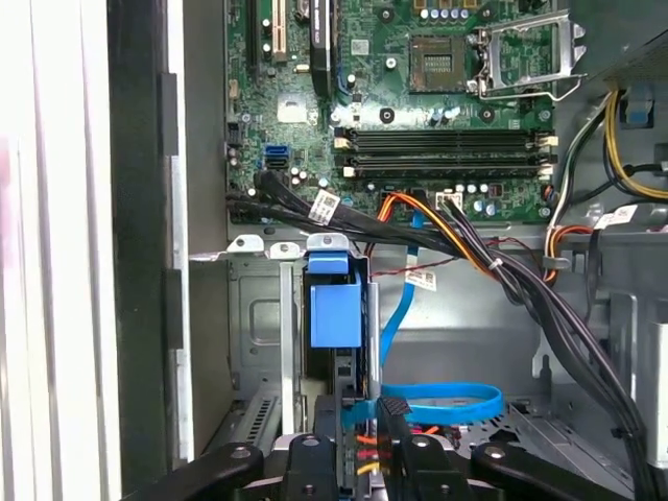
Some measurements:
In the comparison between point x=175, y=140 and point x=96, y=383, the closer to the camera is point x=175, y=140.
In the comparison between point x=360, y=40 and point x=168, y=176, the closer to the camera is point x=168, y=176.
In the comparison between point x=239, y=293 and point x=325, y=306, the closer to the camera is point x=325, y=306.
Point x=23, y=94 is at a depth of 33.3 centimeters.
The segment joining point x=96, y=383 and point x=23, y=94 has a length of 24.4 centimeters.
